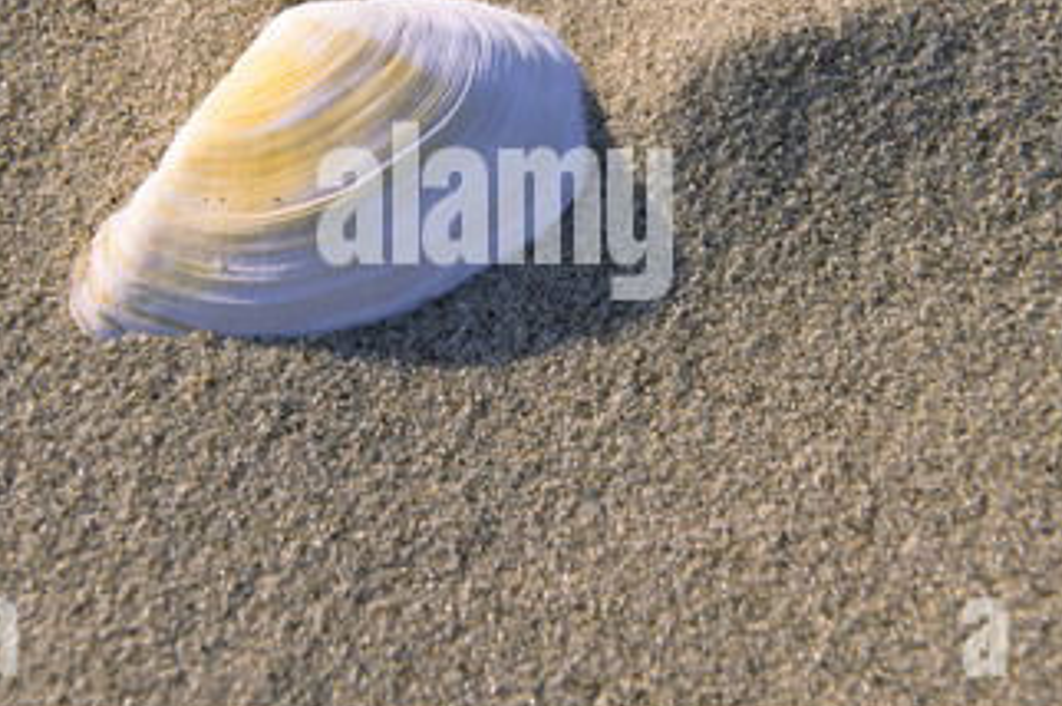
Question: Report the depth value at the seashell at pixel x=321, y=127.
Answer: Approx. 8 in.

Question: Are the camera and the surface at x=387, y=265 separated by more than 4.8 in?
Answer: Yes.

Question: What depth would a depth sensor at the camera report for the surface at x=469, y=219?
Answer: Approx. 8 in.

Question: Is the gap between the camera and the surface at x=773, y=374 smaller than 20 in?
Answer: Yes.

